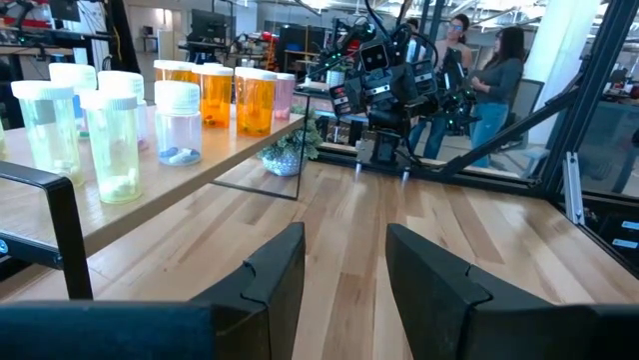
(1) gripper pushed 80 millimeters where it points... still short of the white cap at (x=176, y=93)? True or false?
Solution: True.
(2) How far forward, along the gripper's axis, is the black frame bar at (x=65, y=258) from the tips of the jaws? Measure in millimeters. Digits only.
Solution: 36
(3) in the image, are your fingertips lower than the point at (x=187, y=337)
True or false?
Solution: False.
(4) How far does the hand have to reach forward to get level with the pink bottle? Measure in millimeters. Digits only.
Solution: 389
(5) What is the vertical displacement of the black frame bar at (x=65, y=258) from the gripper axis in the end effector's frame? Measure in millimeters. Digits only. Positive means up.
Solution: -32
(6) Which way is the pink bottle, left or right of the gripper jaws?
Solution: left
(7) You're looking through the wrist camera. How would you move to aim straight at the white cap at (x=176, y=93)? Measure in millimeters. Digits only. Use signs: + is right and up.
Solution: (-116, 36)
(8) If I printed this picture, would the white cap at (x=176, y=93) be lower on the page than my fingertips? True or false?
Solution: False.
